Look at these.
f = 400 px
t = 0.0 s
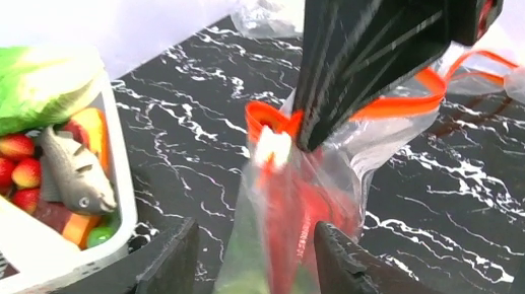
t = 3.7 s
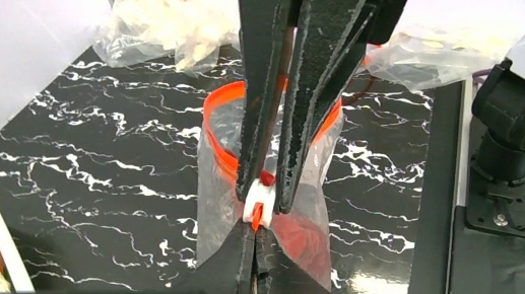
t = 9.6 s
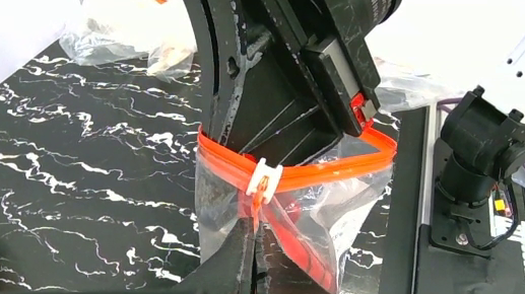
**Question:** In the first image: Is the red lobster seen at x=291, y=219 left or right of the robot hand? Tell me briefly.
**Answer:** right

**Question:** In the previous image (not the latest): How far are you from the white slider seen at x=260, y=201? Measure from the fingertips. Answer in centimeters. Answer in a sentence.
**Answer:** That's about 2.1 cm.

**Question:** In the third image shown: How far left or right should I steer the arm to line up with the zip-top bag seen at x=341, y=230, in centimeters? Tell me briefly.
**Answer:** About 4.1 cm right.

